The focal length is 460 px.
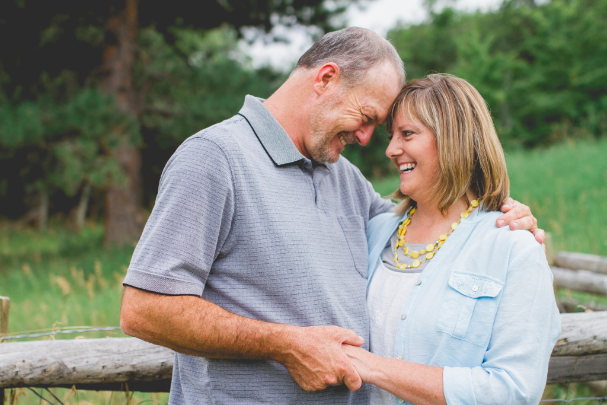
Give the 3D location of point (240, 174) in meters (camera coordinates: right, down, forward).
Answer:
(-0.24, -0.11, 1.78)

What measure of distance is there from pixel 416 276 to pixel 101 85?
849 cm

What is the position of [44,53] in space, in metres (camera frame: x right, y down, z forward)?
(-4.88, -2.81, 8.72)

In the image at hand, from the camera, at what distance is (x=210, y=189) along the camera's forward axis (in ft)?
5.51

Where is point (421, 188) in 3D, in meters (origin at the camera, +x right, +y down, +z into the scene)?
(0.56, -0.07, 2.20)

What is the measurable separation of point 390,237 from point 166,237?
47.9 inches

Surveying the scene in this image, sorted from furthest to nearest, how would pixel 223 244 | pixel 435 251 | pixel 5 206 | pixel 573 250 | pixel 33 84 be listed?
1. pixel 5 206
2. pixel 33 84
3. pixel 573 250
4. pixel 435 251
5. pixel 223 244

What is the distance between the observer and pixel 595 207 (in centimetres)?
745

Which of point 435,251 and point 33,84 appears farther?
point 33,84

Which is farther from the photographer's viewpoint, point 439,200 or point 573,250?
point 573,250

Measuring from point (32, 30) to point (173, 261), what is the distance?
28.3ft

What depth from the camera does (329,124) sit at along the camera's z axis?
2229 mm

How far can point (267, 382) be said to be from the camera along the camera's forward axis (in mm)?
1774

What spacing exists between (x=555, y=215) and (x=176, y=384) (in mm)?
7611

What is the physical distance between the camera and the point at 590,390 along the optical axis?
13.6 feet

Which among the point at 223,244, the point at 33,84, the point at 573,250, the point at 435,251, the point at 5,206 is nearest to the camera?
the point at 223,244

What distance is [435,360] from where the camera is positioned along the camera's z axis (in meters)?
1.82

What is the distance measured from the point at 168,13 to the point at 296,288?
8.73 metres

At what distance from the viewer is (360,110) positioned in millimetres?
2270

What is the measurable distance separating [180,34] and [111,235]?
17.6 ft

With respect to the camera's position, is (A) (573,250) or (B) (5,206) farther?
(B) (5,206)

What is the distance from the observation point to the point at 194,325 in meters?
1.60

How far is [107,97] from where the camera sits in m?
7.29
